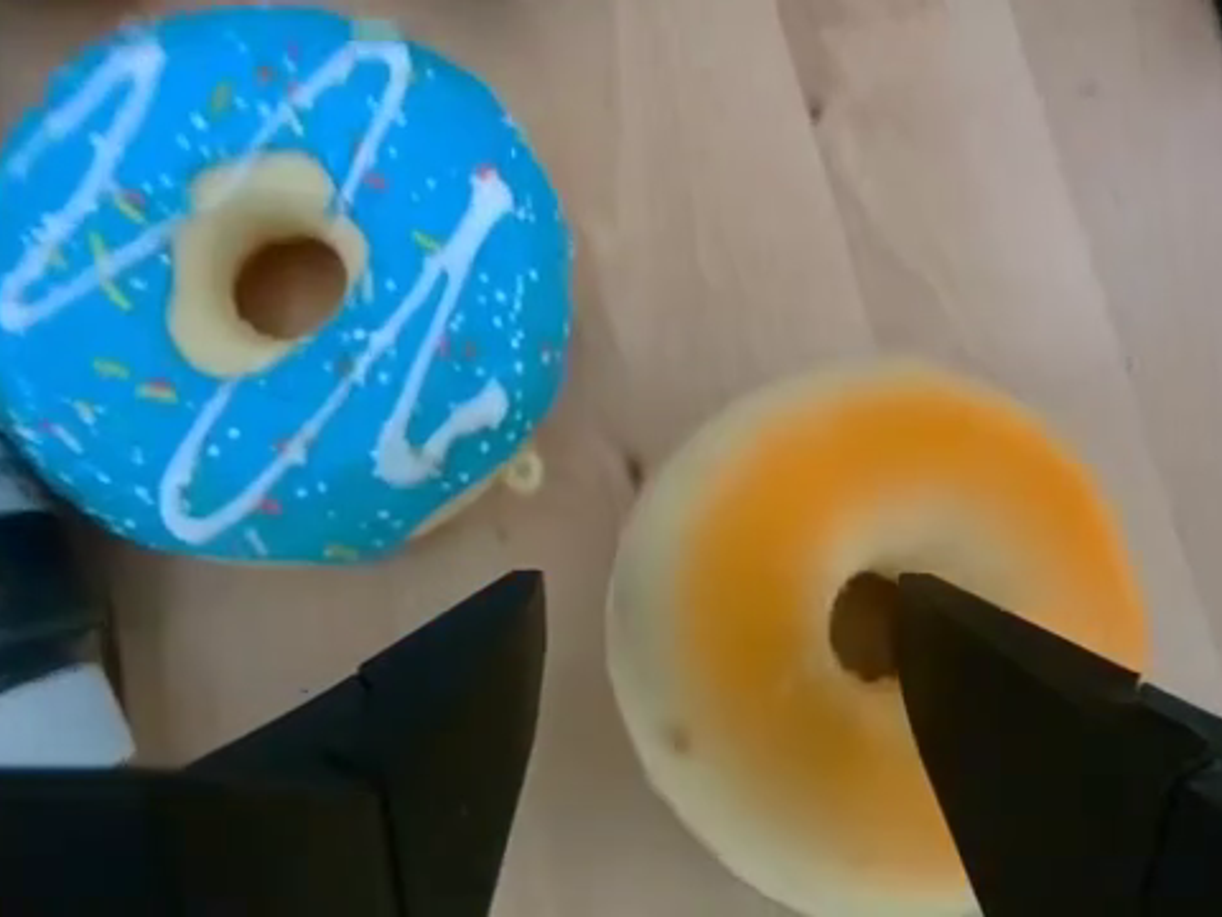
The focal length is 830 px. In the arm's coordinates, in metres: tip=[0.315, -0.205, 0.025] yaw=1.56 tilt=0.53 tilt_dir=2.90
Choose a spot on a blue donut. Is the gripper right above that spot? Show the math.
Blue donut: pixel (266, 284)
Going straight down, the gripper lands at: (717, 610)
Error right in the image ≈ -0.070 m
Error up in the image ≈ 0.053 m
Image right, in the arm's axes = (cos(yaw), sin(yaw)) = (cos(1.56), sin(1.56)) = (0.011, 1.000)
Image up, in the arm's axes = (-sin(yaw), cos(yaw)) = (-1.000, 0.011)
Move = error right × image right + error up × image up = -0.070 × (0.011, 1.000) + 0.053 × (-1.000, 0.011) = (-0.054, -0.069) m
New position = tip + move = (0.315, -0.205) + (-0.054, -0.069) = (0.261, -0.274) m
Distance to move = √((-0.054)² + (-0.069)²) = 0.088 m
Lined up (within 0.02 m)? 0.088 ≥ 0.02, so no
